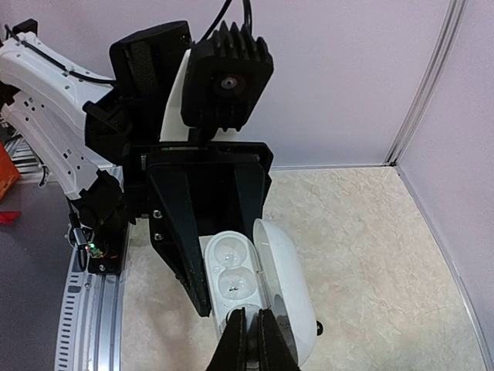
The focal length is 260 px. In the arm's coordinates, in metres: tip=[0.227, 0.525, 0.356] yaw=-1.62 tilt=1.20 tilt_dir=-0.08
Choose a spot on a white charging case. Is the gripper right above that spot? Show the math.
White charging case: pixel (256, 276)
Where the gripper would land: (251, 320)
Offset right in the image ≈ 0.002 m
Offset up in the image ≈ 0.019 m
Image right, in the arm's axes = (cos(yaw), sin(yaw)) = (cos(-1.62), sin(-1.62)) = (-0.049, -0.999)
Image up, in the arm's axes = (-sin(yaw), cos(yaw)) = (0.999, -0.049)
Move = offset right × image right + offset up × image up = 0.002 × (-0.049, -0.999) + 0.019 × (0.999, -0.049) = (0.019, -0.003) m
New position = tip + move = (0.227, 0.525) + (0.019, -0.003) = (0.246, 0.522) m
Length of the move = √(0.019² + (-0.003)²) = 0.019 m
Lined up (within 0.02 m)? 0.019 < 0.02, so yes
